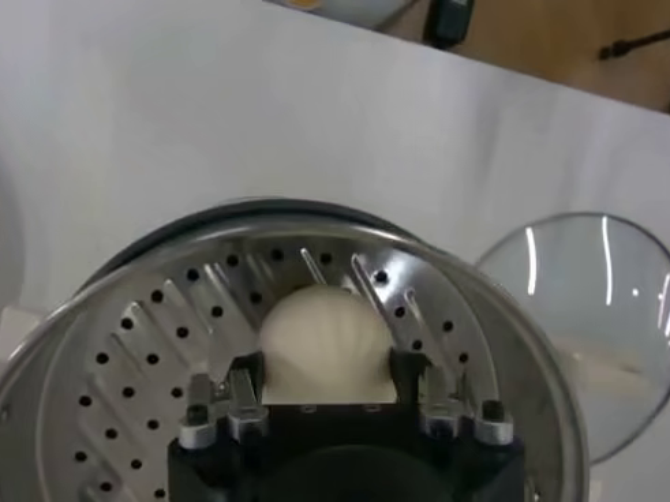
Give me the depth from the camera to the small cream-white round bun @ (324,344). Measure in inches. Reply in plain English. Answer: Along the camera's viewing axis, the small cream-white round bun @ (324,344) is 8.8 inches out.
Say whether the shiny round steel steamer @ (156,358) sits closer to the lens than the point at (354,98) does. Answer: yes
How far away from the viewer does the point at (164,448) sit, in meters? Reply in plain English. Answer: Seen from the camera, the point at (164,448) lies at a depth of 0.261 meters.
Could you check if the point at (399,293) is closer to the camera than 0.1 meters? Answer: no
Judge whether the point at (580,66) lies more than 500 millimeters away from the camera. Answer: yes
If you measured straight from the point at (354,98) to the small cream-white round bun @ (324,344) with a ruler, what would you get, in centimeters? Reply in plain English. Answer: The vector from the point at (354,98) to the small cream-white round bun @ (324,344) has a length of 23.8 centimeters.
